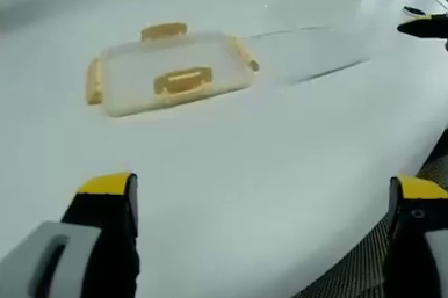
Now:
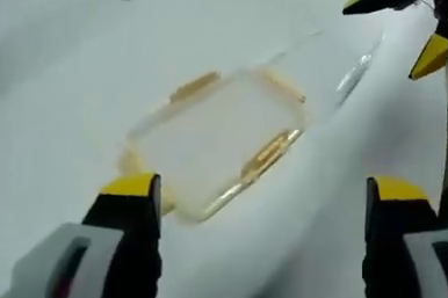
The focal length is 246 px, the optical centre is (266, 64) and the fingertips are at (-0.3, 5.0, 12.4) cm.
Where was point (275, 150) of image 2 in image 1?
[193, 82]
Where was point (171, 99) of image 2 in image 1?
[142, 36]
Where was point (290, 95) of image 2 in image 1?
[243, 60]
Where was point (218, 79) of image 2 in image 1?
[186, 31]
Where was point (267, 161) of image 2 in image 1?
[186, 91]
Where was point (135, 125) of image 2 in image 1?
[112, 51]
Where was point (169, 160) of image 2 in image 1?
[119, 76]
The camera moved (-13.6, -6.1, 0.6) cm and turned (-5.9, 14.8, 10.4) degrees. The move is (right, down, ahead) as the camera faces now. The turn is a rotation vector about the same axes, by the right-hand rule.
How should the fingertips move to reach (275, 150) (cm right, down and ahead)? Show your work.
Match in image 1: (193, 82)
Lens distortion: small
With the camera's turn undone = (193, 82) rotated by (5.9, -14.8, -10.4) degrees = (120, 78)
Parallax in x = 120 - 275 = -155 px
Pixels from centre = 120 - 266 = -146 px
Depth = (focal length × move right - pixels from centre × move ahead) / parallax = (246 × (-13.6) - (-146) × 0.6) / (-155) = (-3345.6 - (-87.6)) / (-155) = -3258 / (-155) = 21.0 cm
Right of the camera ≈ 0.8 cm
Down from the camera ≈ 7.7 cm
From the fingertips = (right, down, depth) - fingertips = (0.8, 7.7, 21.0) - (-0.3, 5.0, 12.4) = (1.1, 2.7, 8.6) cm
Between the fingers? no
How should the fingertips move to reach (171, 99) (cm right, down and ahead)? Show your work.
Match in image 1: (142, 36)
Lens distortion: too large to triangulate
Depth ≈ 21.8 cm
Right of the camera ≈ -9.0 cm
Down from the camera ≈ 3.3 cm
From the fingertips = (right, down, depth) - fingertips = (-9.0, 3.3, 21.8) - (-0.3, 5.0, 12.4) = (-8.7, -1.7, 9.4) cm
Between the fingers? no
